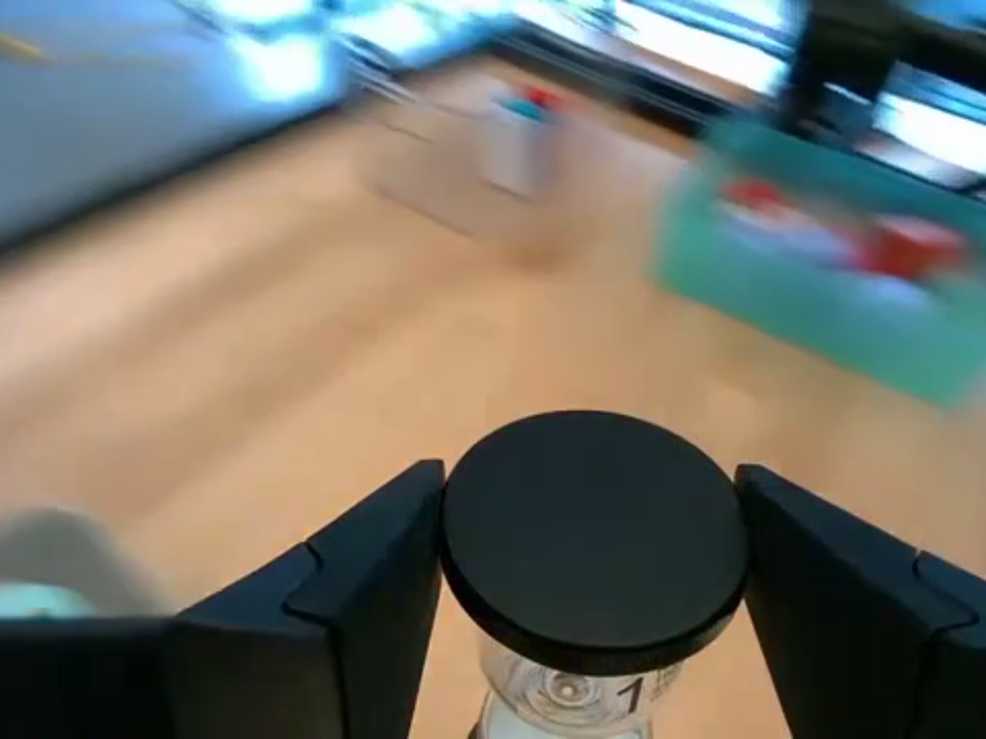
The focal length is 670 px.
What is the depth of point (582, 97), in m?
0.735
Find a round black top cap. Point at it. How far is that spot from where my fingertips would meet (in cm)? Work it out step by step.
Where the fingertips would meet: at (585, 492), depth ≈ 11.0 cm
Round black top cap: at (592, 557), depth ≈ 9.2 cm
Forward = object depth - fingertip depth = 9.2 - 11.0 = -1.8 cm
Right of the fingertips ≈ -0.1 cm
Down from the fingertips ≈ 0.6 cm
Distance = sqrt(forward^2 + right^2 + down^2) = sqrt((-1.8)^2 + (-0.1)^2 + 0.6^2) = 1.9 cm
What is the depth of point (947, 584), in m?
0.066
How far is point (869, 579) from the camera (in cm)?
6.7
